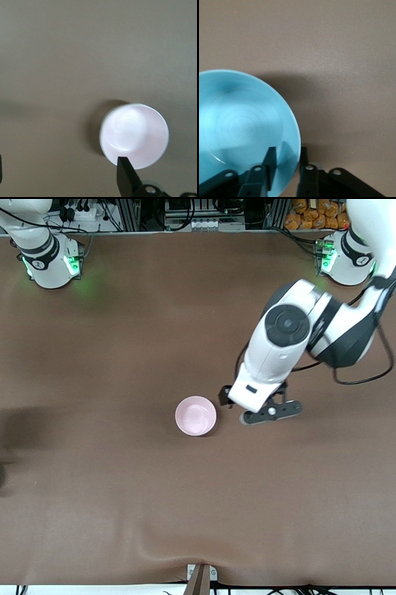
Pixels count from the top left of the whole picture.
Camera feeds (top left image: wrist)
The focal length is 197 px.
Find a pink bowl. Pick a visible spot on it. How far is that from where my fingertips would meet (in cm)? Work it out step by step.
Where the fingertips would meet: at (59, 167), depth ~ 16.4 cm
Pink bowl: at (134, 135), depth ~ 37.9 cm
Forward = object depth - fingertip depth = 37.9 - 16.4 = 21.5 cm
Right of the fingertips ~ 13.1 cm
Down from the fingertips ~ 2.0 cm
Straight-line distance = sqrt(forward**2 + right**2 + down**2) = sqrt(21.5**2 + 13.1**2 + 2.0**2) = 25.3 cm
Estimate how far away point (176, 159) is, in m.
0.400
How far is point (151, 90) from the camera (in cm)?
37.7
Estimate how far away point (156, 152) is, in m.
0.353
